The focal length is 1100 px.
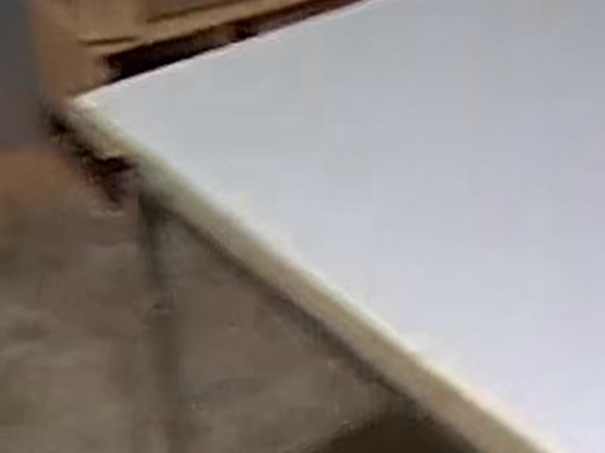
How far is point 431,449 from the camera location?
1.844 meters

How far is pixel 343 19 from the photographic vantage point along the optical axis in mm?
1524

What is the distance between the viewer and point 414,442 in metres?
1.853

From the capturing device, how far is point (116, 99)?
1.398 m

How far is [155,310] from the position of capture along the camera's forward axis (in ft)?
7.828

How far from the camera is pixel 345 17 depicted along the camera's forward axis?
1529 millimetres
